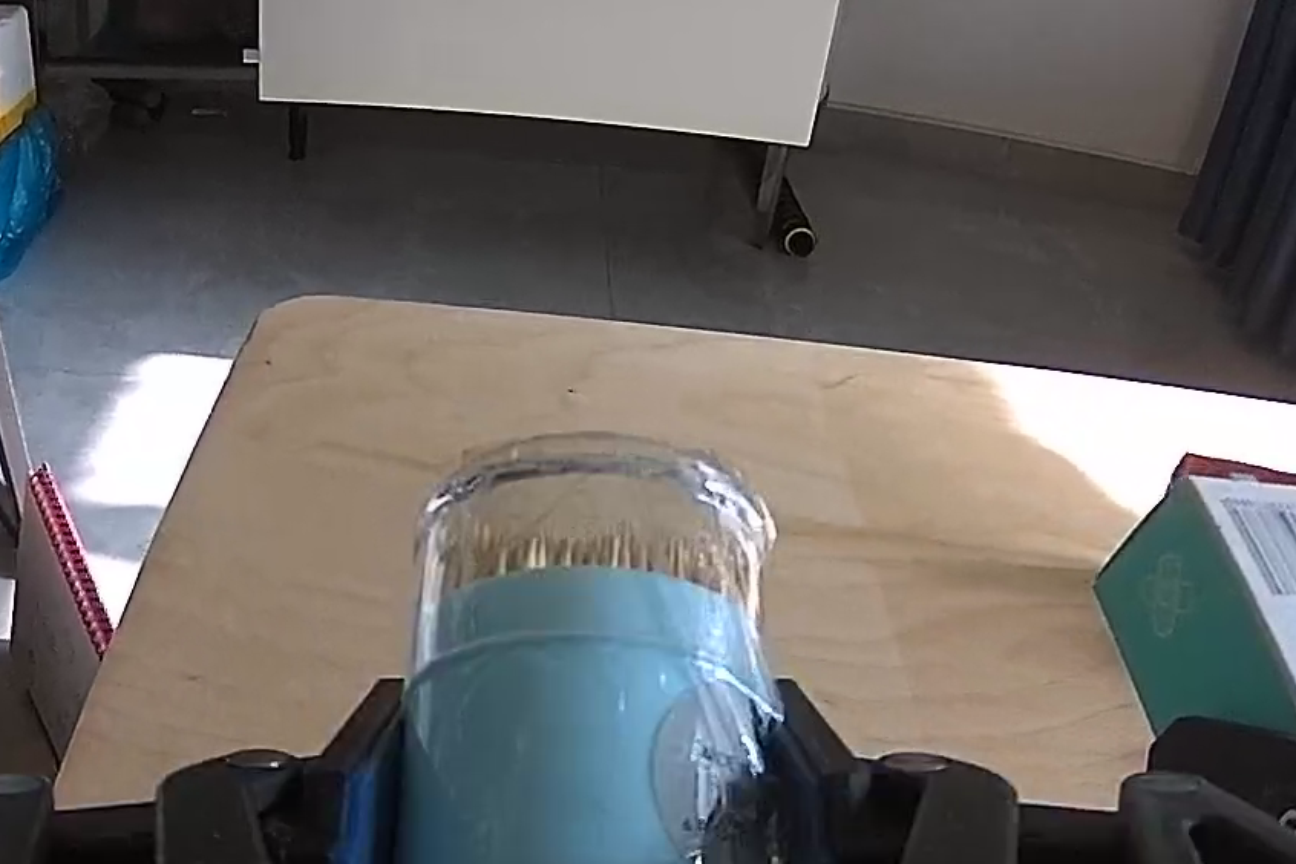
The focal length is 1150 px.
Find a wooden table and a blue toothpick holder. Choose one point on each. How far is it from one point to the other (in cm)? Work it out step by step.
Wooden table: at (903, 475), depth ≈ 39.4 cm
Blue toothpick holder: at (581, 751), depth ≈ 11.2 cm
Gap in the image plane ≈ 11.3 cm
Depth gap = 39.4 - 11.2 = 28.2 cm
Total distance = √(gap in the image plane² + depth gap²) = √(11.3² + 28.2²) = 30.4 cm
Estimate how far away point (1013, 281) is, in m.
1.39
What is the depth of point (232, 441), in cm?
36.7
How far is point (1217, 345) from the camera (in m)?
1.33
